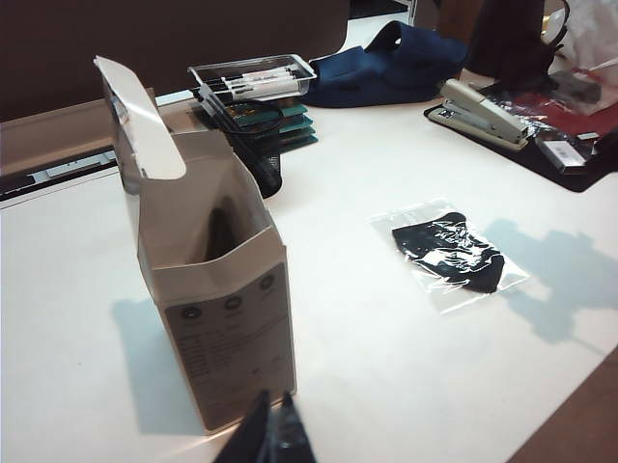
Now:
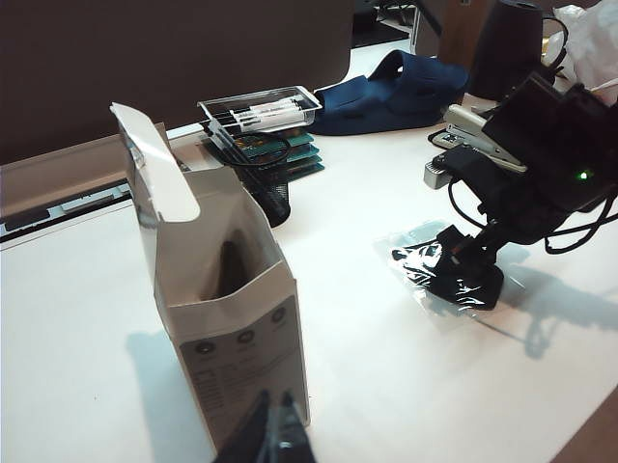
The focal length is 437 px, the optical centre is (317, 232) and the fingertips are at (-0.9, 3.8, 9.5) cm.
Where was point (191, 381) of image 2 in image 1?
[177, 347]
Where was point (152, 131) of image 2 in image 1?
[137, 87]
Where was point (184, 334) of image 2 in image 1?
[169, 298]
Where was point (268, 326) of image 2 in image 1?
[257, 293]
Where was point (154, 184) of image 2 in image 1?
[137, 140]
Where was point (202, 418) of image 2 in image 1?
[187, 384]
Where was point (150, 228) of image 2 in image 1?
[136, 194]
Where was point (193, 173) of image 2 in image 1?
[181, 134]
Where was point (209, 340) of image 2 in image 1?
[194, 304]
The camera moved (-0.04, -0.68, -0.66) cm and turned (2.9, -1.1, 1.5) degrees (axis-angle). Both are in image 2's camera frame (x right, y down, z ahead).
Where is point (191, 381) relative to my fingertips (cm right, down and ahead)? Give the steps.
In image 1: (177, 347)
Lens distortion: small
Corrected for the turn = (177, 347) rotated by (-2.9, 1.1, -1.5) degrees = (188, 374)
Disparity in y = 374 - 381 = -7 px, too small to triangulate
Estimated depth ~ 26.2 cm
Right of the camera = (x - centre x) * depth / focal length = (191 - 317) * 26.2 / 437 = -7.6 cm
Down from the camera = (y - centre y) * depth / focal length = (381 - 232) * 26.2 / 437 = 8.9 cm
Offset = (right, down, depth) - fingertips = (-7.6, 8.9, 26.2) - (-0.9, 3.8, 9.5) = (-6.7, 5.1, 16.7) cm
Would closing now pinch that exact spot? no
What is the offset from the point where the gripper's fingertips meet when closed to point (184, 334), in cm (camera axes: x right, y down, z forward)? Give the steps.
In image 1: (169, 298)
Lens distortion: small
Corrected for the turn = (169, 298) rotated by (-2.9, 1.1, -1.5) degrees = (179, 324)
Disparity in y = 324 - 334 = -10 px
Pixels from centre = 324 - 232 = 92 px
Depth = (focal length * move down - pixels from centre * move ahead) / disparity = (437 * (-0.68) - 92 * (-0.66)) / (-10) = (-297.16 - (-60.72)) / (-10) = -236.44 / (-10) = 23.6 cm
Right of the camera = (x - centre x) * depth / focal length = (184 - 317) * 23.6 / 437 = -7.2 cm
Down from the camera = (y - centre y) * depth / focal length = (334 - 232) * 23.6 / 437 = 5.5 cm
Offset = (right, down, depth) - fingertips = (-7.2, 5.5, 23.6) - (-0.9, 3.8, 9.5) = (-6.3, 1.7, 14.1) cm
Would closing now pinch that exact spot? no
